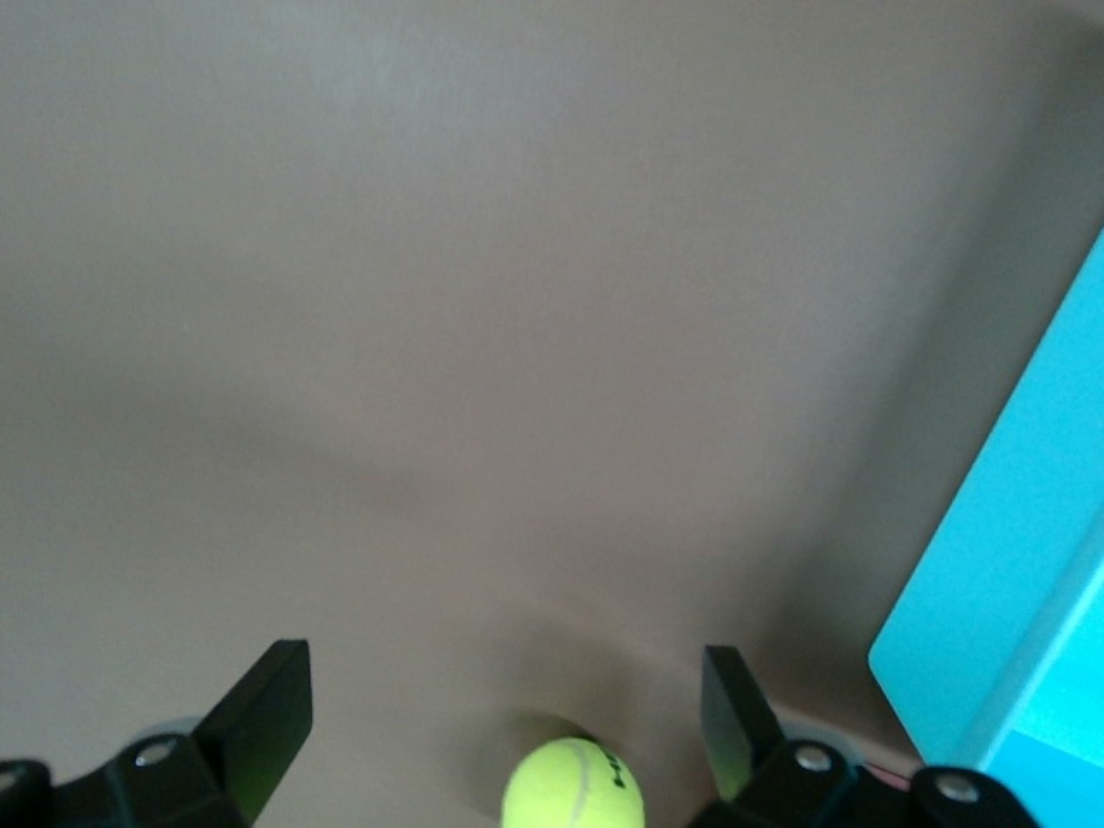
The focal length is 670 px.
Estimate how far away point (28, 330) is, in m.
0.314
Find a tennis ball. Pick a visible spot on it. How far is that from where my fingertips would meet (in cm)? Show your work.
Where the fingertips would meet: pixel (512, 659), depth ≈ 16.4 cm
Tennis ball: pixel (570, 784), depth ≈ 29.5 cm
Ahead = object depth - fingertip depth = 29.5 - 16.4 = 13.1 cm
Right of the fingertips ≈ 1.7 cm
Down from the fingertips ≈ 10.4 cm
Distance = √(ahead² + right² + down²) = √(13.1² + 1.7² + 10.4²) = 16.8 cm
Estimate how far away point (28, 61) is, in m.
0.294
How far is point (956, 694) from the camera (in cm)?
25.6
